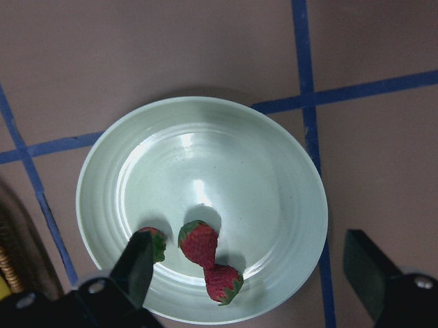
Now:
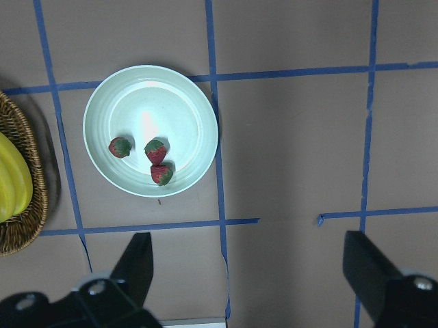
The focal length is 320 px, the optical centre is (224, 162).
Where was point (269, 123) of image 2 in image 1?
[425, 174]
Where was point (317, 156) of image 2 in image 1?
out of view
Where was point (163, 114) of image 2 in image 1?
[217, 179]
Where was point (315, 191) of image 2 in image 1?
out of view
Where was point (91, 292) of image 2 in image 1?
on the gripper
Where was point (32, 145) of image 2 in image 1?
[0, 261]
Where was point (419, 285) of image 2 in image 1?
on the gripper
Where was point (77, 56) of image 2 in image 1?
[51, 94]
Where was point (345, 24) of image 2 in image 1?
out of view
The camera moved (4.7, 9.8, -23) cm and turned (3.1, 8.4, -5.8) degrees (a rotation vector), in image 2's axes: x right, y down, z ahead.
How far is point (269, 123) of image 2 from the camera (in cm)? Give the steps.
In image 1: (425, 174)
Lens distortion: small
With the camera's turn undone = (425, 174) rotated by (-3.1, -8.4, 5.8) degrees = (363, 206)
Disparity in x = 363 - 269 = 94 px
Pixels from centre = 363 - 224 = 139 px
Depth = (focal length * move right - pixels from centre * move ahead) / disparity = (320 * 4.7 - 139 * (-23)) / 94 = (1504 - (-3197)) / 94 = 4701 / 94 = 50.0 cm
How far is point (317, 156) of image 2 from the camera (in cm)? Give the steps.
In image 1: out of view, so can't triangulate
Estimated depth ≈ 51.4 cm
